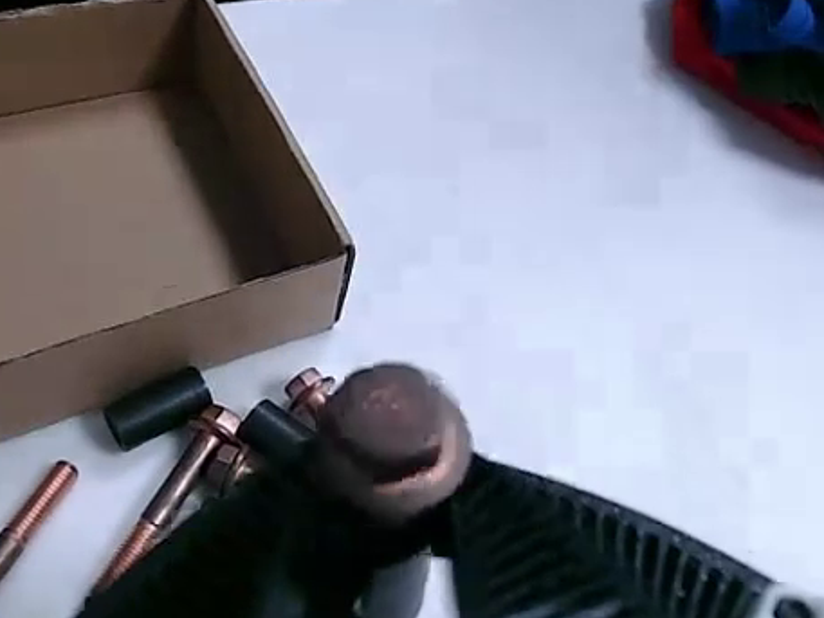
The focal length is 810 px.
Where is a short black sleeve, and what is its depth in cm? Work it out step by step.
Position in the image: (159, 406)
Endpoints: (112, 431), (207, 384)
Apparent size = sqrt((207 - 112)^2 + (431 - 384)^2) = 106 px
Physical size: about 3.5 cm
Depth = focal length * physical size / apparent size = 810 * 3.5 / 106 = 26.7 cm
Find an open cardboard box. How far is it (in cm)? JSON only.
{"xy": [116, 350], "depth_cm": 26.5}
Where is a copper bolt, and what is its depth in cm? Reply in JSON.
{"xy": [172, 494], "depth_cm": 27.4}
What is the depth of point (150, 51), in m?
0.355
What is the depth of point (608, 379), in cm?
34.1
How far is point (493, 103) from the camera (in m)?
0.417
